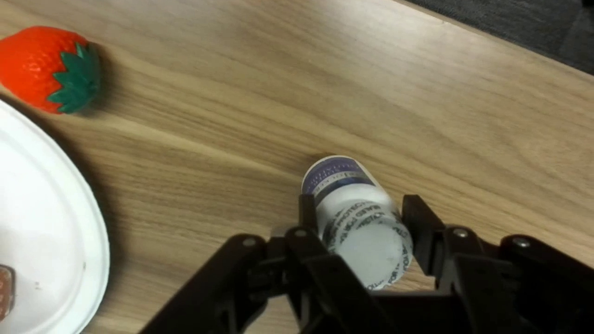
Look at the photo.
In camera coordinates, the white pill bottle near <364, 227> has a depth of 0.149 m.
The estimated depth of the point at <10, 16> from the camera is 0.195 m.
The estimated depth of the point at <253, 218> from the camera is 0.248 m.
The range from the camera to the point at <439, 122> is 0.233 m.
Between the white pill bottle near <364, 227> and the point at <421, 236>, the distance is 0.024 m.
Judging by eye, the point at <69, 214> is 0.226 m from the camera.
The z-distance from the camera to the point at <421, 236> is 0.145 m.
In this image, the depth of the point at <280, 42> is roughly 0.210 m.
